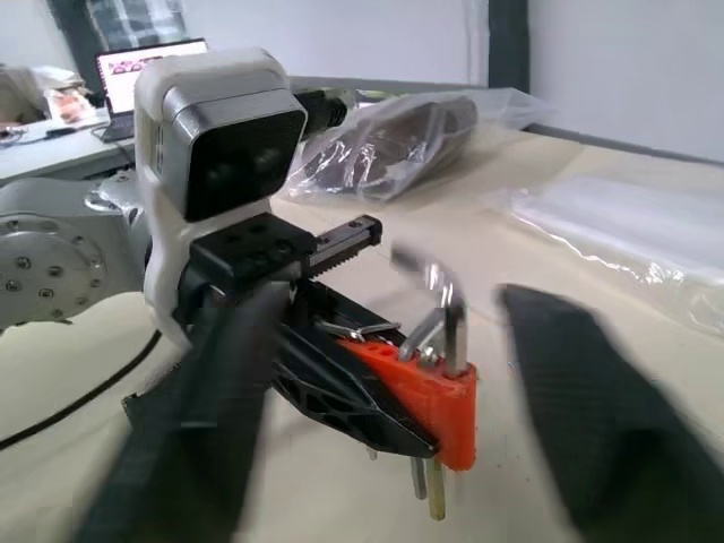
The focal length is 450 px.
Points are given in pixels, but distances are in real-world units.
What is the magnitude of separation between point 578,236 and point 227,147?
319 millimetres

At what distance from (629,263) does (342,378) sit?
0.296m

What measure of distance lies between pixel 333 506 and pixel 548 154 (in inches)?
19.42

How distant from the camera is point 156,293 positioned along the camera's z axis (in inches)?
6.40

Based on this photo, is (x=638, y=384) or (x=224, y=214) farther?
(x=224, y=214)

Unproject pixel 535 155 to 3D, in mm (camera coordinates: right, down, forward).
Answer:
(223, -146, 555)

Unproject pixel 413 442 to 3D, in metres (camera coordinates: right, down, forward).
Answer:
(0.014, 0.044, 0.113)

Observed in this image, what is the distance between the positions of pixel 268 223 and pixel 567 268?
26.4cm

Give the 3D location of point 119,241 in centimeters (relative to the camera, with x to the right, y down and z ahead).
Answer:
(-10.9, -1.4, 20.1)

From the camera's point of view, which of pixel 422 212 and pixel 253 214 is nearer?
pixel 253 214

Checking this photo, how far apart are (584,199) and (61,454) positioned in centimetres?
44.5

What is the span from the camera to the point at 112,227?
0.643 ft

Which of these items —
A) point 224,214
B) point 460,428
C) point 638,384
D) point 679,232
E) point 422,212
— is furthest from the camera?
point 422,212

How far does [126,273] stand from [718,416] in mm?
303

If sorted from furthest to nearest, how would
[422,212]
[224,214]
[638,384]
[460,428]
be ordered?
[422,212] > [224,214] > [460,428] > [638,384]

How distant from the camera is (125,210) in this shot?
0.631 ft

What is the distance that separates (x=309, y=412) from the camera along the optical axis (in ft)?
0.450

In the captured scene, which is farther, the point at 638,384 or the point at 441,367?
the point at 441,367

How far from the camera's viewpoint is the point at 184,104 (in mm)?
123

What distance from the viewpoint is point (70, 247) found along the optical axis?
0.631 feet

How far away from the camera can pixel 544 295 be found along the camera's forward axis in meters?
0.092

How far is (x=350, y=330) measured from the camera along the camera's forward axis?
0.141 meters

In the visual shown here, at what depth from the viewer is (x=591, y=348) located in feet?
0.242
